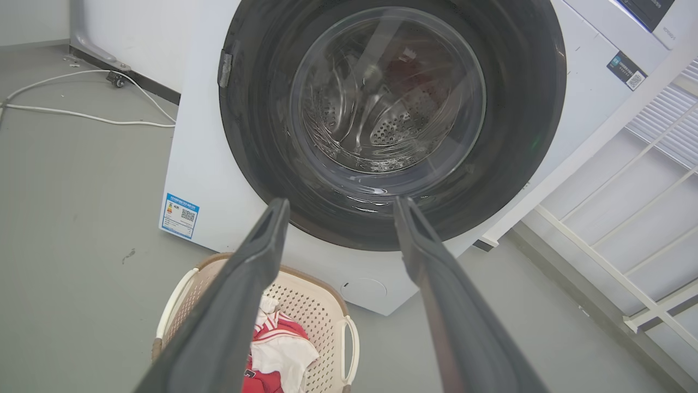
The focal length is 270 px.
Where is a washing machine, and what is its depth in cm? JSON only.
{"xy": [362, 101], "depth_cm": 45.2}
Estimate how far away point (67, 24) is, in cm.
88.5
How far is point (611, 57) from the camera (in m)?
0.358
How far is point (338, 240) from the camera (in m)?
0.520
